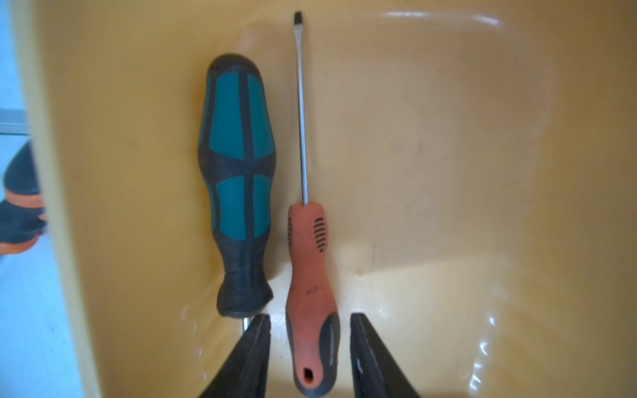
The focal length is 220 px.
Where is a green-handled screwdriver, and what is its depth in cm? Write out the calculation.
Location: (237, 154)
Edges: (209, 194), (270, 186)
Size in pixels = √((270 - 209)² + (194 - 186)²) = 62 px
Actual size ≈ 2.3 cm
Depth = focal length · actual size / size in pixels = 220 · 2.3 / 62 = 8.2 cm
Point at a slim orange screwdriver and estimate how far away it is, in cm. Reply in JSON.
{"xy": [310, 307], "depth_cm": 8.9}
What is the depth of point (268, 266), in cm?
11.6
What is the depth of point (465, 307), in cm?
11.0
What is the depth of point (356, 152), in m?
0.10
